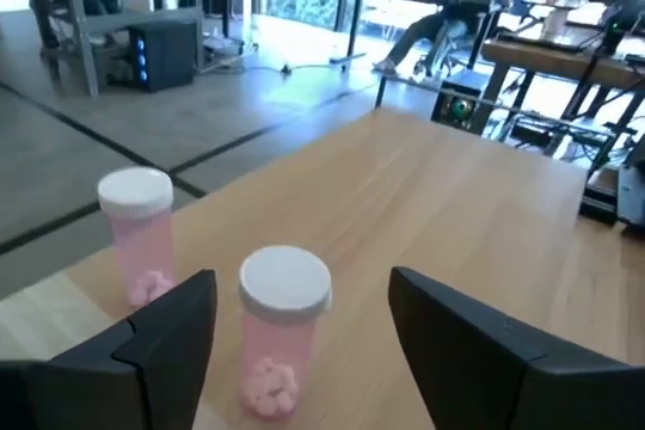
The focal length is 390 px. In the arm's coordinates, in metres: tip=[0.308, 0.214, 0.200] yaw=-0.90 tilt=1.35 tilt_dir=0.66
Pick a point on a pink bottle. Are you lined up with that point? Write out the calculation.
Pink bottle: at (283, 329)
Where the gripper would land if it went straight down: (302, 286)
Offset right in the image ≈ -0.004 m
Offset up in the image ≈ -0.007 m
Image right, in the arm's axes = (cos(yaw), sin(yaw)) = (cos(-0.90), sin(-0.90)) = (0.622, -0.783)
Image up, in the arm's axes = (-sin(yaw), cos(yaw)) = (0.783, 0.622)
Move = offset right × image right + offset up × image up = -0.004 × (0.622, -0.783) + (-0.007) × (0.783, 0.622) = (-0.008, -0.001) m
New position = tip + move = (0.308, 0.214) + (-0.008, -0.001) = (0.300, 0.213) m
Length of the move = √((-0.008)² + (-0.001)²) = 0.008 m
Lined up (within 0.02 m)? 0.008 < 0.02, so yes
